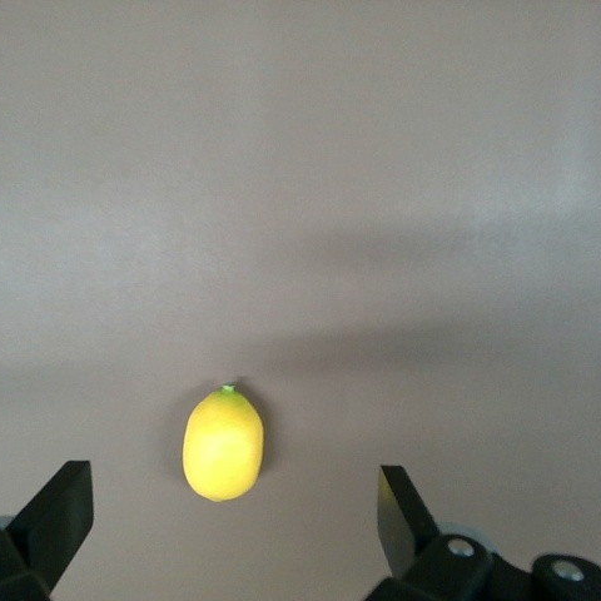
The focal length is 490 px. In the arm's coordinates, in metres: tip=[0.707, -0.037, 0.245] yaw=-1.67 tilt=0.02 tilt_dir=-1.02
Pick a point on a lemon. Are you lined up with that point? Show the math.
Lemon: at (222, 447)
Going straight down, the gripper lands at: (250, 358)
Error right in the image ≈ -0.020 m
Error up in the image ≈ -0.054 m
Image right, in the arm's axes = (cos(yaw), sin(yaw)) = (cos(-1.67), sin(-1.67)) = (-0.099, -0.995)
Image up, in the arm's axes = (-sin(yaw), cos(yaw)) = (0.995, -0.099)
Move = error right · image right + error up · image up = -0.020 · (-0.099, -0.995) + (-0.054) · (0.995, -0.099) = (-0.052, 0.025) m
Target = tip + move = (0.707, -0.037) + (-0.052, 0.025) = (0.655, -0.012) m
Length of the move = √((-0.052)² + 0.025²) = 0.058 m
Lined up (within 0.02 m)? 0.058 ≥ 0.02, so no
